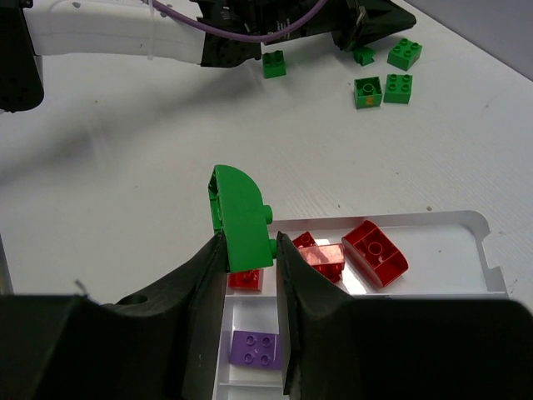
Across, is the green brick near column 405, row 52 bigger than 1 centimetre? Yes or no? Yes.
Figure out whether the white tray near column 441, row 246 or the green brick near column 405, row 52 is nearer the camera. The white tray.
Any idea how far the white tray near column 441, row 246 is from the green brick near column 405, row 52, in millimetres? Approx. 264 millimetres.
